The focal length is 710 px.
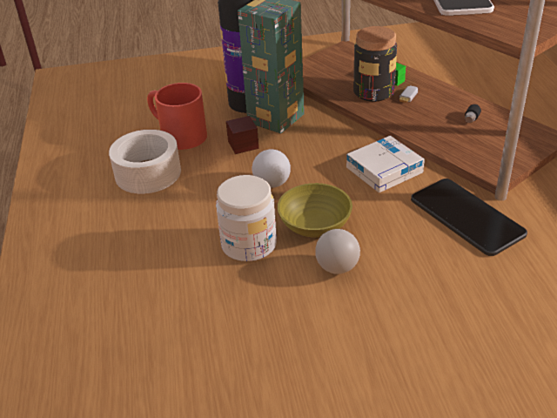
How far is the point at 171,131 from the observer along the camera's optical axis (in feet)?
3.718

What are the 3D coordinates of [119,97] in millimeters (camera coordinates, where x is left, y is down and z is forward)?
(289, -203, 1295)

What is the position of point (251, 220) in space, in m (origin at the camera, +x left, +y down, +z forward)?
(0.033, 0.015, 0.890)

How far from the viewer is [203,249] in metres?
0.962

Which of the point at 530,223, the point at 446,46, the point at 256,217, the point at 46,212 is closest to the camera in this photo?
the point at 256,217

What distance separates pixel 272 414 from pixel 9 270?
42.5 centimetres

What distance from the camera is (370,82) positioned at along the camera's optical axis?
3.877 feet

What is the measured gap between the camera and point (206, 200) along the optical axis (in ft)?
3.427

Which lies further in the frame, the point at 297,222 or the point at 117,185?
the point at 117,185

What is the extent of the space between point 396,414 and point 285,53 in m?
0.590

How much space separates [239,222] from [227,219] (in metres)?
0.017

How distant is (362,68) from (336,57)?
177 millimetres

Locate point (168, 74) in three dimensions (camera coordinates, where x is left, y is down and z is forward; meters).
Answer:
(0.209, -0.256, 1.353)

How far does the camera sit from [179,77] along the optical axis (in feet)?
4.396

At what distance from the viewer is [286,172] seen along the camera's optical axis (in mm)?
1035

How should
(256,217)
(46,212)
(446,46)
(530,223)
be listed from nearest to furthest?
(256,217)
(530,223)
(46,212)
(446,46)

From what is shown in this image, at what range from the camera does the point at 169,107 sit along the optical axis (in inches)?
43.46

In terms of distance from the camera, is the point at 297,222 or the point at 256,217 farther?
the point at 297,222

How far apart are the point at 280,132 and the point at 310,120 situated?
0.063 meters

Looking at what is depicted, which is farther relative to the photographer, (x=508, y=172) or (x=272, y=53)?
(x=272, y=53)

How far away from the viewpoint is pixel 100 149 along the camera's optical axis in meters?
1.164

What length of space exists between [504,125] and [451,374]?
50.1 centimetres

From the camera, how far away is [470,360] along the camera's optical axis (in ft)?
2.613
